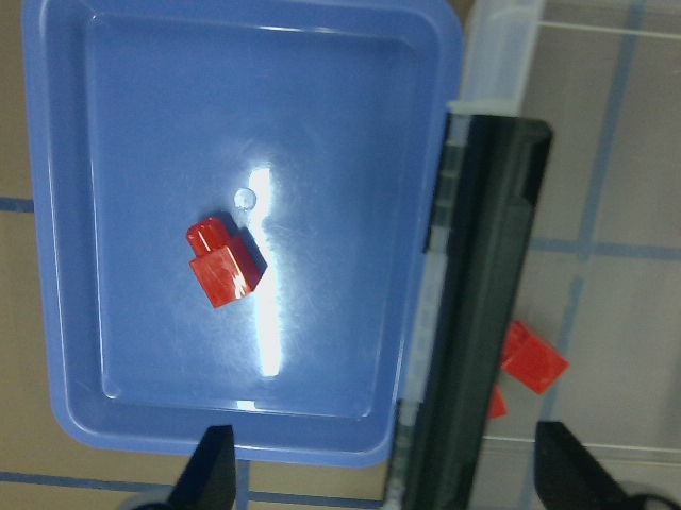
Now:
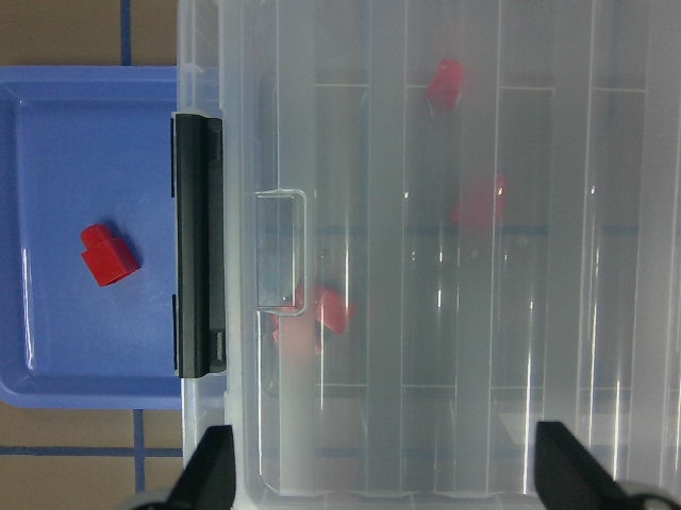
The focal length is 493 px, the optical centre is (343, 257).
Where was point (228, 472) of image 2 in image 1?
on the gripper
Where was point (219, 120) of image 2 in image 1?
[543, 124]
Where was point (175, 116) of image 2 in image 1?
[472, 115]
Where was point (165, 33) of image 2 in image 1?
out of view
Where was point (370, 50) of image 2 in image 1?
out of view
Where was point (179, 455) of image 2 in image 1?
[293, 502]
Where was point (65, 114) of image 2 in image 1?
[161, 43]
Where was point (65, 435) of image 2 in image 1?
[151, 474]
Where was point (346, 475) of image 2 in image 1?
out of view
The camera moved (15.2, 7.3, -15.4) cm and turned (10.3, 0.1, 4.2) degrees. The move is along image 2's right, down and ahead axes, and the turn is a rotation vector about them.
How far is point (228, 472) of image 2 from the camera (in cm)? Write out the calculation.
Same point in image 1: it moves with the camera, so can't triangulate
Depth ≈ 14.0 cm
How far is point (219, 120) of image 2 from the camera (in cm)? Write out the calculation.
Same point in image 1: (543, 124)
Lens distortion: small
Without the rotation = (543, 124) rotated by (-10.3, -0.1, -4.2) degrees = (529, 202)
Disparity in x = 529 − 219 = 310 px
Pixels from centre = 529 − 343 = 186 px
Depth = (focal length × move right − pixels from centre × move ahead) / disparity = (493 × 15.2 − 186 × (-15.4)) / 310 = (7493.6 − (-2864.4)) / 310 = 10358 / 310 = 33.4 cm
